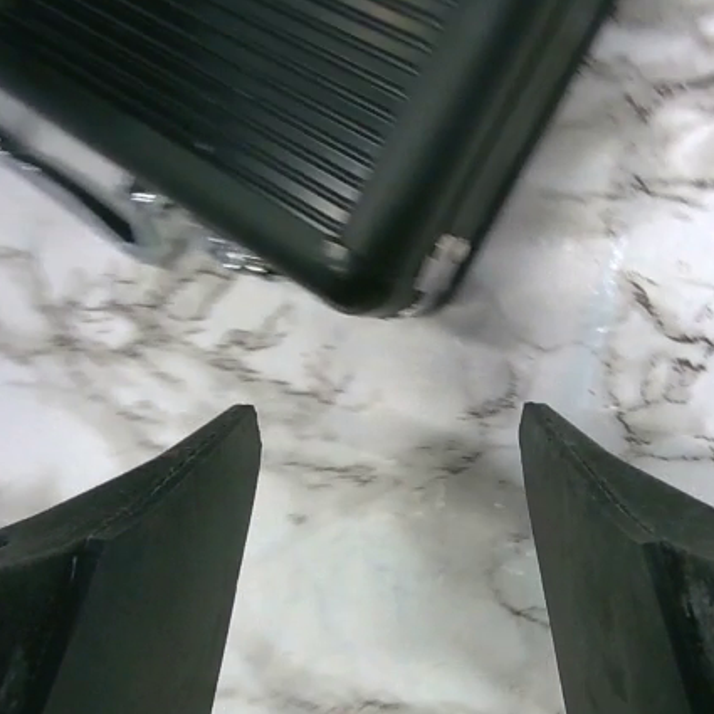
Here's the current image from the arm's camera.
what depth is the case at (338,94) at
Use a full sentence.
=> Measured from the camera, the case at (338,94) is 13.7 cm away.
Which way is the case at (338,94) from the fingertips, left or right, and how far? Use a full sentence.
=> The left-right offset of the case at (338,94) with respect to the end effector is 1.0 cm to the left.
